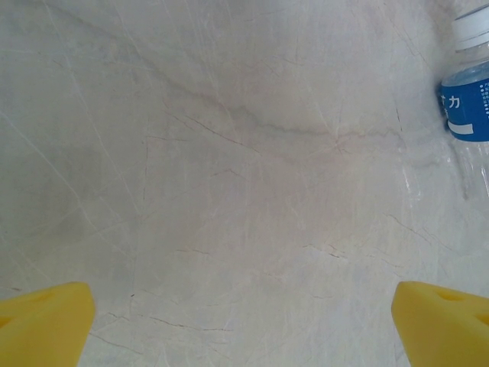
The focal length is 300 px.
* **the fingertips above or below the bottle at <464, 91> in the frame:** below
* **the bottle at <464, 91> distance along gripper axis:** 16.3 cm
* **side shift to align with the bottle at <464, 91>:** 16.8 cm to the right
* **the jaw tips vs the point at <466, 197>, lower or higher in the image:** lower
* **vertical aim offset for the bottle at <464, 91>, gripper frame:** 3.7 cm up
